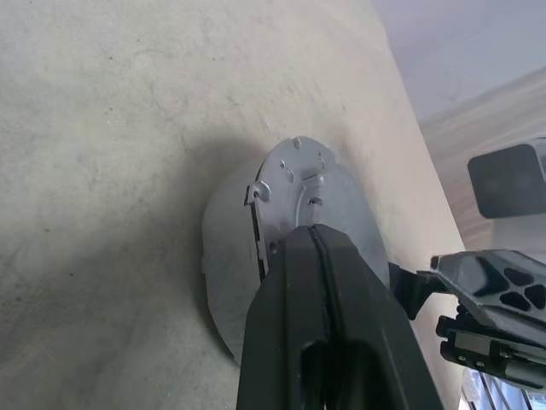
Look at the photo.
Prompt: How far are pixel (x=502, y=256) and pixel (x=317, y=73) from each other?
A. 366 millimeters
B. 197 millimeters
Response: B. 197 millimeters

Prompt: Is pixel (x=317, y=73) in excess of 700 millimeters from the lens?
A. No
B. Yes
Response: A. No

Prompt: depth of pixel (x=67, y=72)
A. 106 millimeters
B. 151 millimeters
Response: A. 106 millimeters

